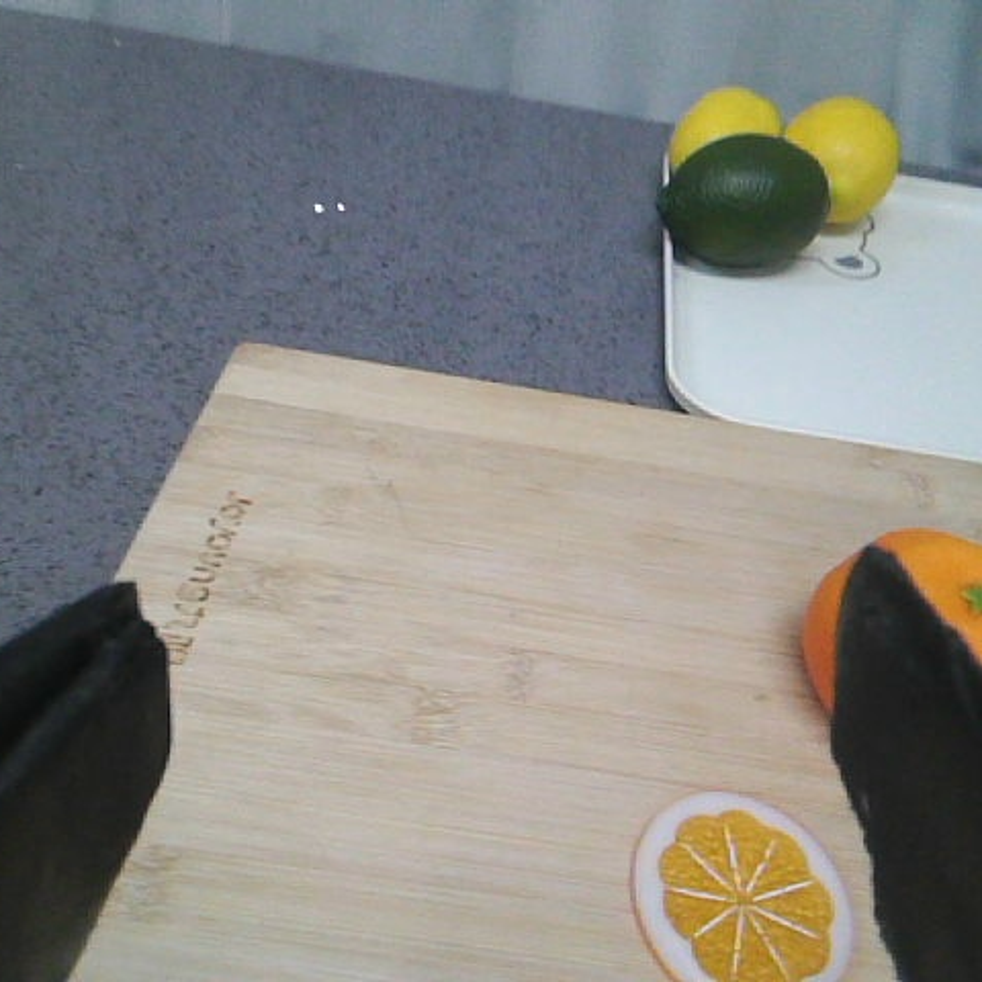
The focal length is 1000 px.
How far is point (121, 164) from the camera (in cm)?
52.9
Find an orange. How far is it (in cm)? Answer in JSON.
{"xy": [741, 901], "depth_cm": 26.3}
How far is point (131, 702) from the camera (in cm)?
9.3
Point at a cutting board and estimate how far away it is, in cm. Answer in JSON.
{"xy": [477, 622], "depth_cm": 32.0}
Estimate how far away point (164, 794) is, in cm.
26.6
